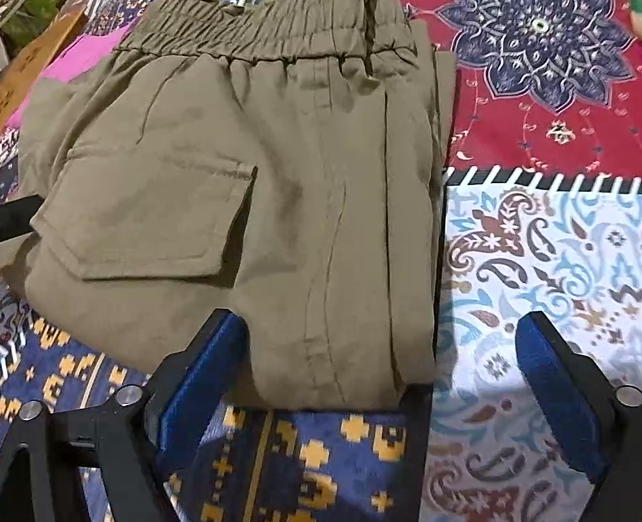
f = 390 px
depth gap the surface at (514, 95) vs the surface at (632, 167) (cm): 3.0
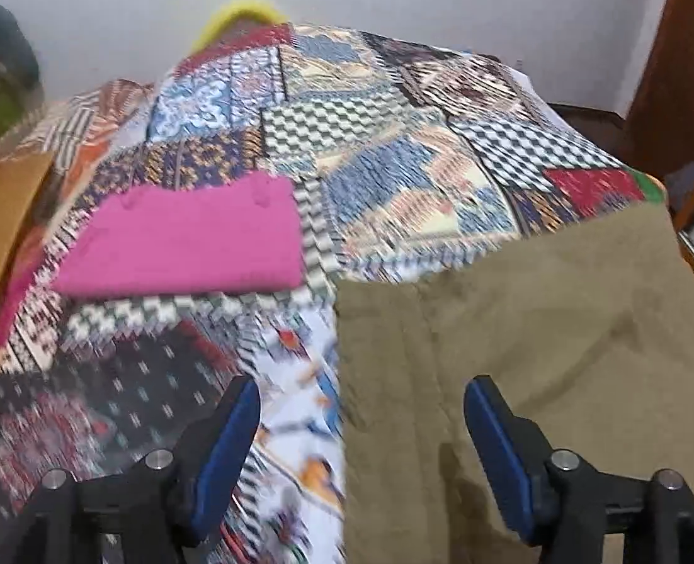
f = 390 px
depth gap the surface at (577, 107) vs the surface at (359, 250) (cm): 152.9
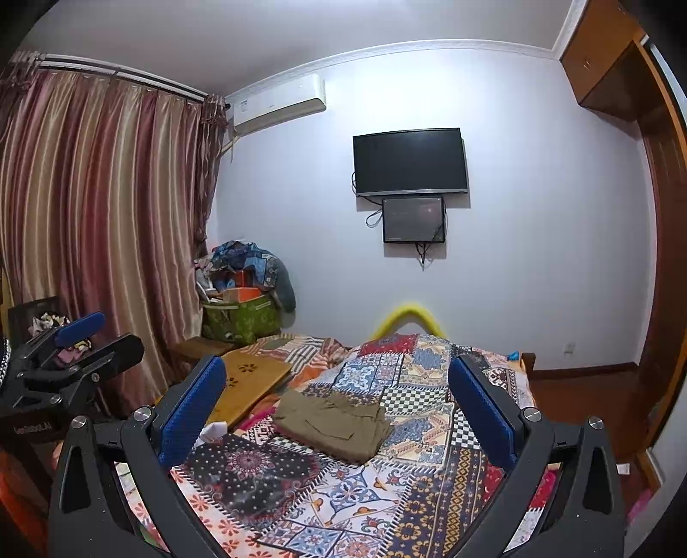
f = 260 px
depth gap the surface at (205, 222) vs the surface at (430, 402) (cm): 143.7
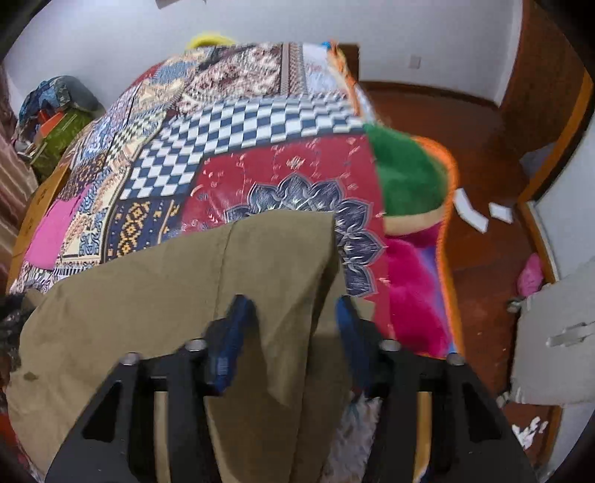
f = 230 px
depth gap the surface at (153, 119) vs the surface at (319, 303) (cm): 15.1
